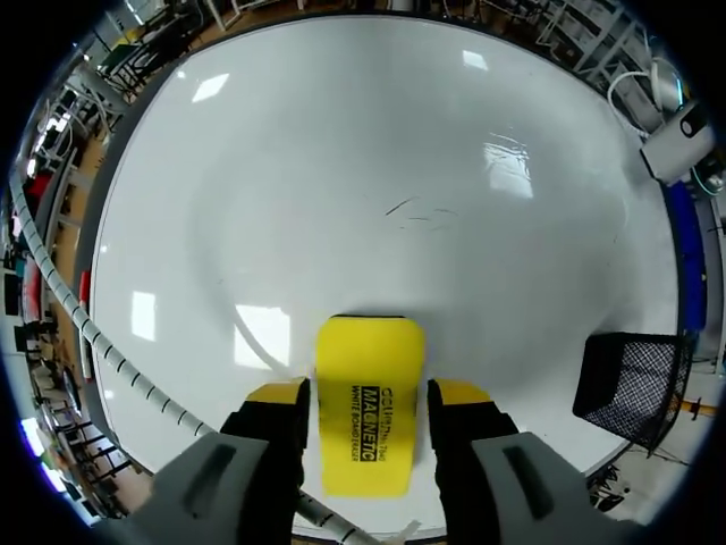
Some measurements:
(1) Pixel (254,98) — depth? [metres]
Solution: 0.152m
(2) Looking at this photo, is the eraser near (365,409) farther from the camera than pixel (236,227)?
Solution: Nope
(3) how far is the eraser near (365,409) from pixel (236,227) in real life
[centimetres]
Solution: 13.2cm
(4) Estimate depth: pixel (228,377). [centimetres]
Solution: 12.6cm
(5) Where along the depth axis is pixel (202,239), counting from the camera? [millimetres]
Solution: 137mm
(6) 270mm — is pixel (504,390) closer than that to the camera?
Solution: Yep
